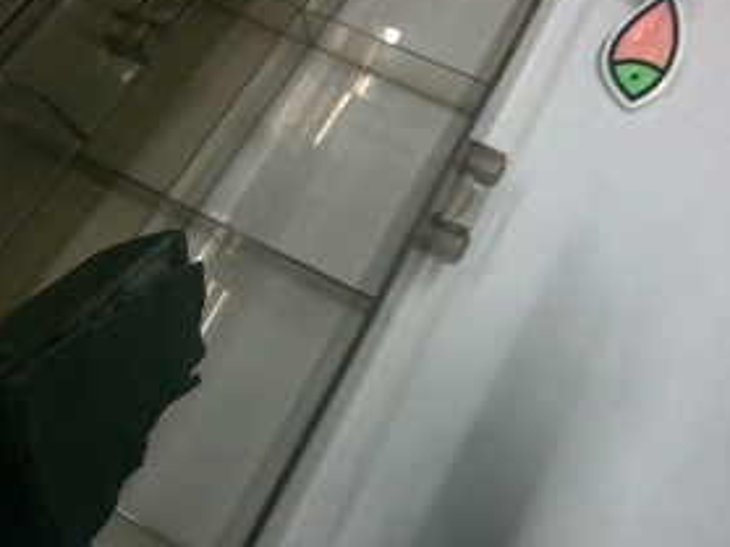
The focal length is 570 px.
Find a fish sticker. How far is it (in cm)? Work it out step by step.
Pixel: (642, 48)
Edge pixels: (627, 23), (678, 49)
Size in pixels = sqrt((678 - 627)^2 + (49 - 23)^2) = 57 px
Physical size ≈ 1.9 cm
Depth = focal length * physical size / size in pixels = 570 * 1.9 / 57 = 19.0 cm
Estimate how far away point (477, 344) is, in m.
0.156
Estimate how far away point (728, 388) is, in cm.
15.2
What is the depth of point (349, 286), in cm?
16.2
